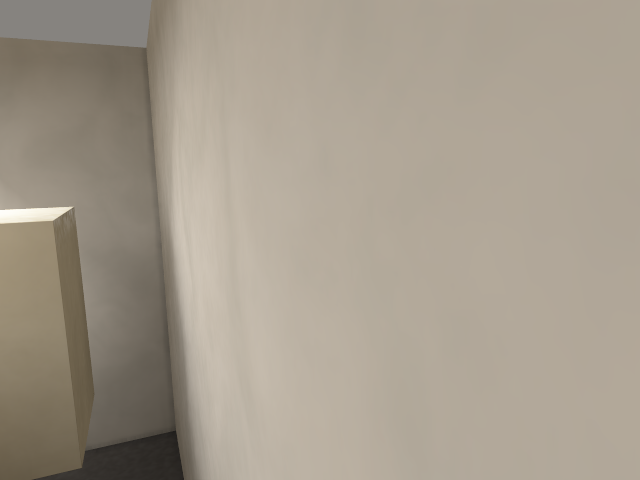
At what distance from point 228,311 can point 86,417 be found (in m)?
1.359

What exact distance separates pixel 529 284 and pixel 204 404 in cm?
121.2

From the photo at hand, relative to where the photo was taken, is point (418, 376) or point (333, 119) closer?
point (418, 376)

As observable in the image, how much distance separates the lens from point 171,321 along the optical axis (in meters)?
2.482

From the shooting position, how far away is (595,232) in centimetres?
13.8

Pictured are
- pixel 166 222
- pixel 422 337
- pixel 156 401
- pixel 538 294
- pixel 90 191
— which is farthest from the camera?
pixel 156 401

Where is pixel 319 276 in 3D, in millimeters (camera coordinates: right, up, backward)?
(0, -29, -355)

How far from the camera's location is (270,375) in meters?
0.525

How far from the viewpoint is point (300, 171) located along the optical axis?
376 millimetres

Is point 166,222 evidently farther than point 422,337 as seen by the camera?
Yes

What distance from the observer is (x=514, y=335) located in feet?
0.562

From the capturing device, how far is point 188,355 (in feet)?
5.234

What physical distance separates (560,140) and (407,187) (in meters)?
0.091

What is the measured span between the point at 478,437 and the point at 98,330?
2998mm

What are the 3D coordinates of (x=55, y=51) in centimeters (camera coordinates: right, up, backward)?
(-145.5, 103.7, -249.6)

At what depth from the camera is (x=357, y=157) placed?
0.279m

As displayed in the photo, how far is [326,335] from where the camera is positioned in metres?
0.351

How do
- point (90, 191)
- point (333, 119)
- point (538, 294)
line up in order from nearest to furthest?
point (538, 294) → point (333, 119) → point (90, 191)

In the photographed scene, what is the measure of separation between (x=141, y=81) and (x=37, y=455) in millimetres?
2032

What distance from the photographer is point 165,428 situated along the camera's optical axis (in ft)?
9.957

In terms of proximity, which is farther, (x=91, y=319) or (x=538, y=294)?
(x=91, y=319)

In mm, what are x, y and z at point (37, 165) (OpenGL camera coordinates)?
(-1583, 417, -2542)

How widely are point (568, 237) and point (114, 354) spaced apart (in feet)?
10.198
